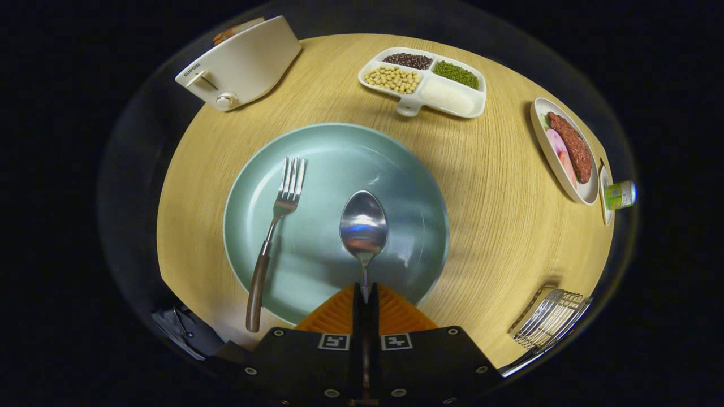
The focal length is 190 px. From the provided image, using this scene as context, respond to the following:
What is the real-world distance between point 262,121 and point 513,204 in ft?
1.098

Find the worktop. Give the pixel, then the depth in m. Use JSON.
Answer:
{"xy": [492, 226], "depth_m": 0.157}

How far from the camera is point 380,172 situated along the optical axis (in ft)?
0.529

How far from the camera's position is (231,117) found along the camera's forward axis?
20.9cm

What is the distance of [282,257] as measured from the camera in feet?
0.537

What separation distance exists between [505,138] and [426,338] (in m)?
0.241

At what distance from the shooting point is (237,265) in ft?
0.478

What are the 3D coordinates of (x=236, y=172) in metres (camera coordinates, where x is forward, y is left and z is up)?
(0.191, 0.168, 0.056)

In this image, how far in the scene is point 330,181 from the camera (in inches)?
6.58

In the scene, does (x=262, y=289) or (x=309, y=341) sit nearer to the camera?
(x=309, y=341)

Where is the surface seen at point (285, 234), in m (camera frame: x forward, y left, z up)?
(0.166, 0.079, -0.026)

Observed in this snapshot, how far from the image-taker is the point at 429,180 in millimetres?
138

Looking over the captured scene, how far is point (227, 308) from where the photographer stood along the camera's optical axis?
6.88 inches

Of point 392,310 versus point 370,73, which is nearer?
point 392,310

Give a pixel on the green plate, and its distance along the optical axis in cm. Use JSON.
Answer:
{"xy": [339, 152], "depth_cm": 16.6}

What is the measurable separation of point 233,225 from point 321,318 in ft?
0.454

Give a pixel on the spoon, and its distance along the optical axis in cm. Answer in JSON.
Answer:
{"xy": [363, 226], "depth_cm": 15.4}

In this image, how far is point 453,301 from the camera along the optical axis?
15.7 centimetres

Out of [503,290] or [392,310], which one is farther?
[503,290]

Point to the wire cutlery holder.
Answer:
[552,319]

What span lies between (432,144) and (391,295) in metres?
0.164

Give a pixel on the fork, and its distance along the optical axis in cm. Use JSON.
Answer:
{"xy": [259, 281], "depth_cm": 13.3}
